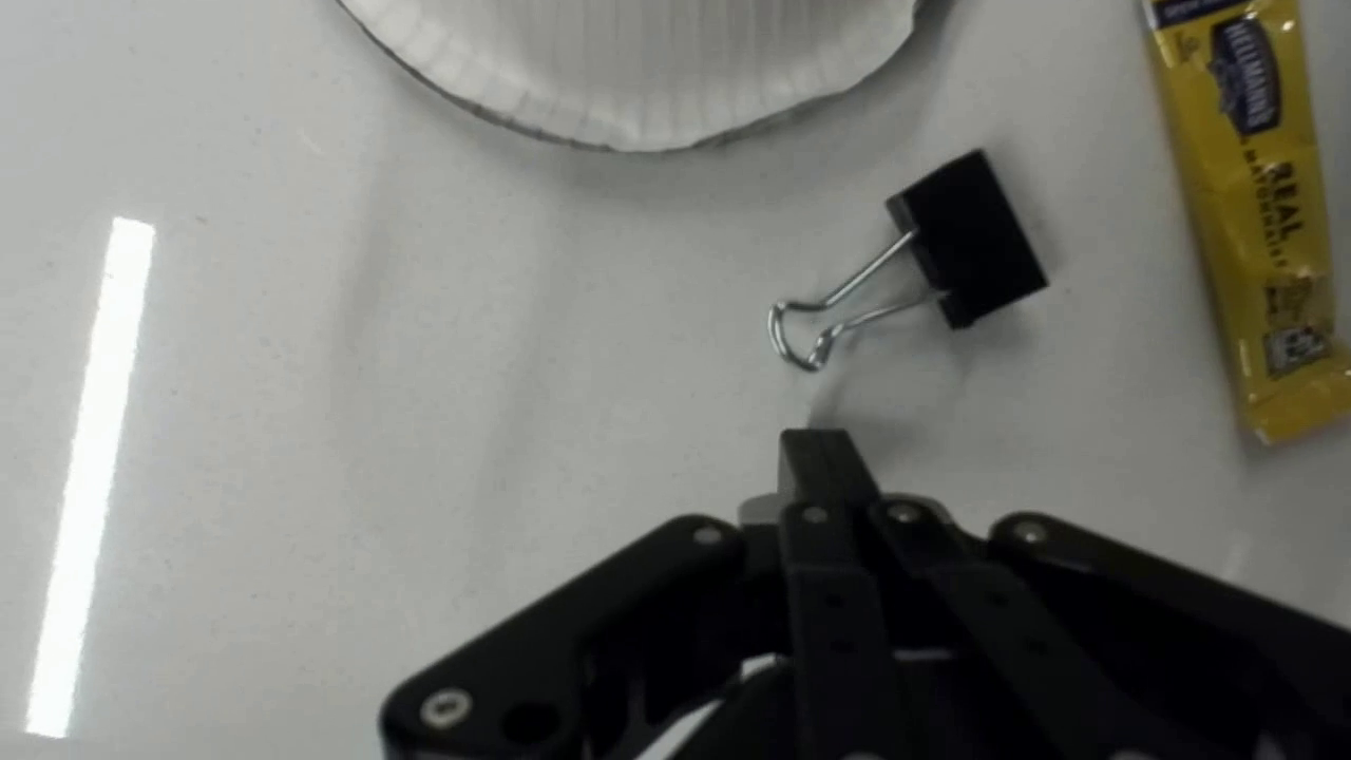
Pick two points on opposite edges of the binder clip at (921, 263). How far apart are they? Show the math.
Real size ≈ 5.7 cm
Edges: (772, 341), (1015, 216)
Apparent size = √((1015 - 772)² + (341 - 216)²) = 273 px
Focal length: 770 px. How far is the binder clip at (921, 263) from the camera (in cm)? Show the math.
Distance from the camera = focal length · real size / apparent size = 770 · 5.7 / 273 = 16.1 cm
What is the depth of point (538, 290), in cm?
17.0
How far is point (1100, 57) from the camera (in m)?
0.169
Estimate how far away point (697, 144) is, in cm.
15.5
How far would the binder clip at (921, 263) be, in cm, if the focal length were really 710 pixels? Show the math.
Distance from the camera = focal length · real size / apparent size = 710 · 5.7 / 273 = 14.8 cm
